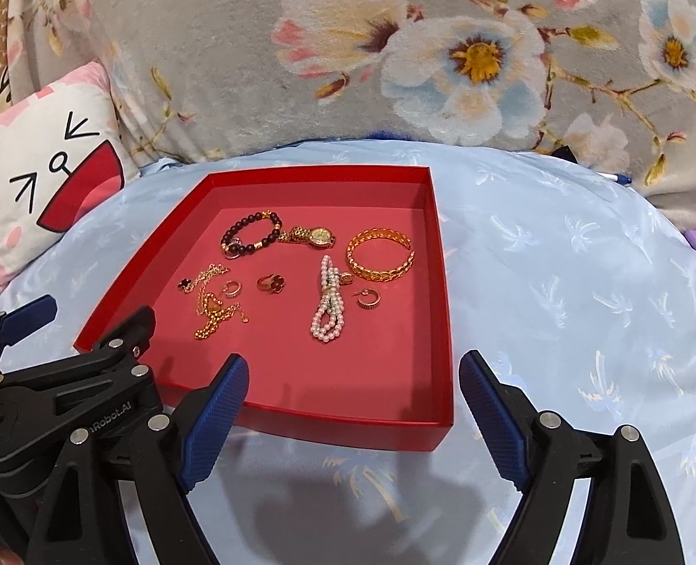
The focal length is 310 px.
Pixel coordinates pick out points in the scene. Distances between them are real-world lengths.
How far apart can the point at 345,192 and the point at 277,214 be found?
77 millimetres

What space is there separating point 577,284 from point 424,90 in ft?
0.988

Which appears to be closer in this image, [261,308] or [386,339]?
[386,339]

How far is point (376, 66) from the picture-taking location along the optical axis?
1.082 ft

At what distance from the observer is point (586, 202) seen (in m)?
0.273

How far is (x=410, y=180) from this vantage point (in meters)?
0.289

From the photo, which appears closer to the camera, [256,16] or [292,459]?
[292,459]

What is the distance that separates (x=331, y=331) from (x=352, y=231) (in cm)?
11.6

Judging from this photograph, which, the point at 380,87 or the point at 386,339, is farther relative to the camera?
the point at 380,87

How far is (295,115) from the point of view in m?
0.413

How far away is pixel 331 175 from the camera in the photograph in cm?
29.9

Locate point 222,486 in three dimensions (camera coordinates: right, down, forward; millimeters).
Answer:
(-71, 114, 137)

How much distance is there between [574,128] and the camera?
1.033ft

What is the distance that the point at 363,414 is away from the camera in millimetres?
170

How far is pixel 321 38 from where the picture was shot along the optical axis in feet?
1.001

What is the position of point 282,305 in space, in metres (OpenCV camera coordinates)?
(-0.050, 0.018, 0.234)

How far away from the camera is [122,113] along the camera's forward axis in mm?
440

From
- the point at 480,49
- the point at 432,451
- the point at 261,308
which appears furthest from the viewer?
the point at 480,49

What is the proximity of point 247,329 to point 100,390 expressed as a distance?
13.7cm

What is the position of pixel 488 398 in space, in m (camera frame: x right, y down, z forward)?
(0.044, 0.037, 0.087)

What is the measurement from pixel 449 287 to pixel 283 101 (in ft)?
1.177

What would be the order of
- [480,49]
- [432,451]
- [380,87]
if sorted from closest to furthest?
1. [432,451]
2. [480,49]
3. [380,87]

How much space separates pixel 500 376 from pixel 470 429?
0.042 meters
